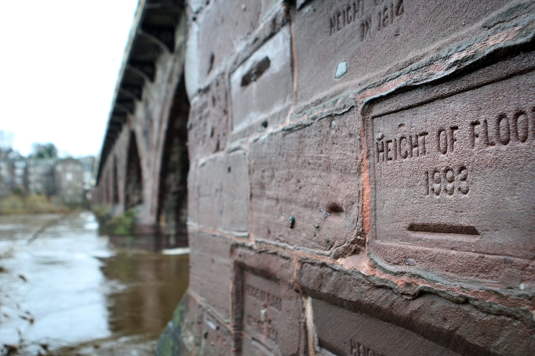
Input: dist the red sandstone block seen at x=474, y=175 to the horizontal carved slot seen at x=443, y=228 (mm)? Just the number.
Output: 127
